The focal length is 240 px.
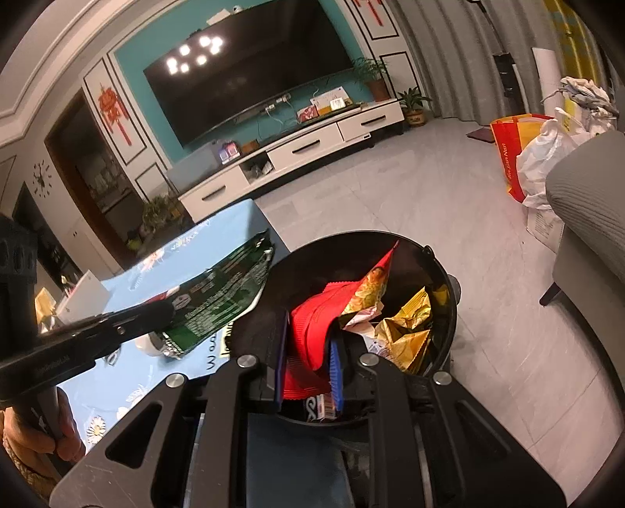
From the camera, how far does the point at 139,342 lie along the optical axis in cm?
22.8

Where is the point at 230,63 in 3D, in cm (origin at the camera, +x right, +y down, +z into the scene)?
(-64.9, -157.5, 144.1)

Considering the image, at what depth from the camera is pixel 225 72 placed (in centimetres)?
148.2

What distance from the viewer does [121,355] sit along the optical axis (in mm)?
302

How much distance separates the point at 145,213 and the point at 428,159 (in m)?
2.334

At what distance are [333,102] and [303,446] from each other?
2155 millimetres

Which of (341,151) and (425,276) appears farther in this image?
(341,151)

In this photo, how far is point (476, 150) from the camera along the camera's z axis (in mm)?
1156

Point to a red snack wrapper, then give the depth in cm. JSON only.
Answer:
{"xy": [313, 323], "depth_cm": 9.9}

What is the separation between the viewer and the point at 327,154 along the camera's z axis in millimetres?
1797

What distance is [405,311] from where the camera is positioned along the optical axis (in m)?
0.260

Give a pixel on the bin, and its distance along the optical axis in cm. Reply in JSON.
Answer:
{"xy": [444, 281], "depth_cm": 17.8}

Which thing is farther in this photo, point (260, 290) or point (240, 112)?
point (240, 112)

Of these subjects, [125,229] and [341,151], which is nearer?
[341,151]

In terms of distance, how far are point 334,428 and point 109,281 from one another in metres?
0.882

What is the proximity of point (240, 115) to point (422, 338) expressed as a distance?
6.955 feet

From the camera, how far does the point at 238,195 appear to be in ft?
6.064

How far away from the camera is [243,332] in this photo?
24.0 centimetres

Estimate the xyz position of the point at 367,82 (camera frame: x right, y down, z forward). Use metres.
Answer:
(0.515, -1.517, 1.686)
